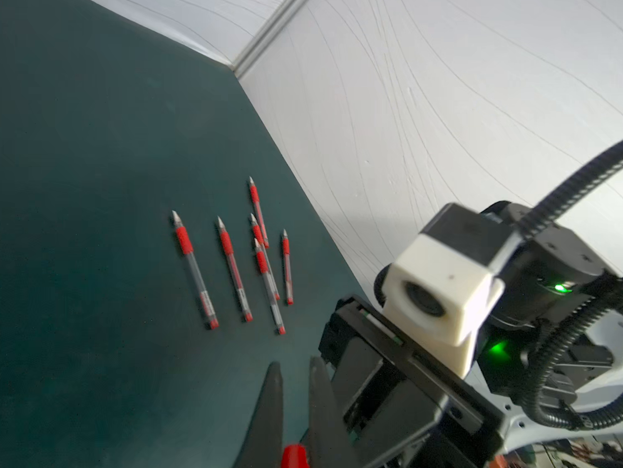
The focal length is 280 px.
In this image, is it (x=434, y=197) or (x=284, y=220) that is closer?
(x=284, y=220)

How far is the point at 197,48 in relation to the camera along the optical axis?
0.587 m

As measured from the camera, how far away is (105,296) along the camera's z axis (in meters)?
0.223

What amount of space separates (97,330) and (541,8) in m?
0.789

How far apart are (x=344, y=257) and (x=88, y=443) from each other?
60.8 cm

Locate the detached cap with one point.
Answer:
(295, 461)

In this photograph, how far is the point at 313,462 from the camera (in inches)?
2.45

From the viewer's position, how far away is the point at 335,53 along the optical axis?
2.132 feet

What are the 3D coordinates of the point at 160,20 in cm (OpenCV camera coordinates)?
(-28.3, -37.1, 48.5)

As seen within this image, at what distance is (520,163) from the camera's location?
0.569 m

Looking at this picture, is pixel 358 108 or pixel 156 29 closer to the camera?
pixel 156 29

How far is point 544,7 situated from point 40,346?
816 mm

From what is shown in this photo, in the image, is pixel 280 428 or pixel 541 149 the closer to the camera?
pixel 280 428

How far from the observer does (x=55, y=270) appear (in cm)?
20.3

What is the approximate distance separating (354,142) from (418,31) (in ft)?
0.785

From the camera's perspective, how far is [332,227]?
2.409 feet

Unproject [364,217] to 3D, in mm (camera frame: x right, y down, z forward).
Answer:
(128, -39, 698)

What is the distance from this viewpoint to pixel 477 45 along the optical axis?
0.556m
